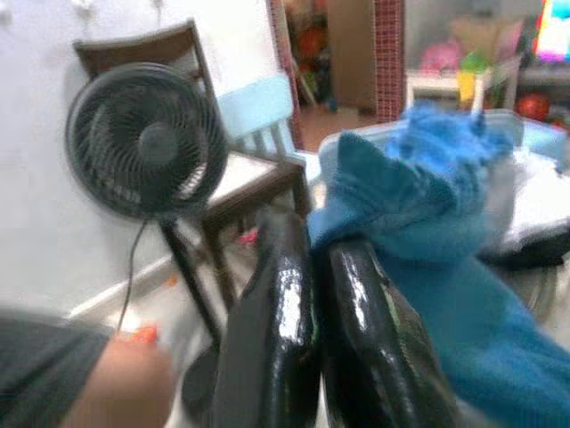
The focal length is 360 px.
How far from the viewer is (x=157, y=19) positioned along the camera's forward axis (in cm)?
116.5

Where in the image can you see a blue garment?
(427,205)

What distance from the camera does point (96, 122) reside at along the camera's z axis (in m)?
0.58

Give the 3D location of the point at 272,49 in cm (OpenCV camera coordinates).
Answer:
(-6.1, -67.1, 146.5)

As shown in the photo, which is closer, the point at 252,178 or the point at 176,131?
the point at 176,131

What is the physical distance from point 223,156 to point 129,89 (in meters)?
0.19

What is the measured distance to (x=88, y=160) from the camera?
0.57 metres

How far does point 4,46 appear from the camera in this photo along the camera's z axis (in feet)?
3.08

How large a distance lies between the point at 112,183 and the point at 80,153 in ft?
0.22

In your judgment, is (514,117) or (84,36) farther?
(84,36)

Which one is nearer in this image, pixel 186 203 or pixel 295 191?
pixel 186 203

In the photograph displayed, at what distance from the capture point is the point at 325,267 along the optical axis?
74 mm

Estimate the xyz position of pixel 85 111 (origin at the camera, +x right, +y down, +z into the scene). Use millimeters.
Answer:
(-323, -163, 572)

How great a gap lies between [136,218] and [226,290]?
0.49 meters

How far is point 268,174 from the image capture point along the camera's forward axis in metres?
1.06

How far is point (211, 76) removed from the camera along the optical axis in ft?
4.36

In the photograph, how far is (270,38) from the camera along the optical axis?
144.3cm

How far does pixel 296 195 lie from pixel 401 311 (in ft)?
3.58
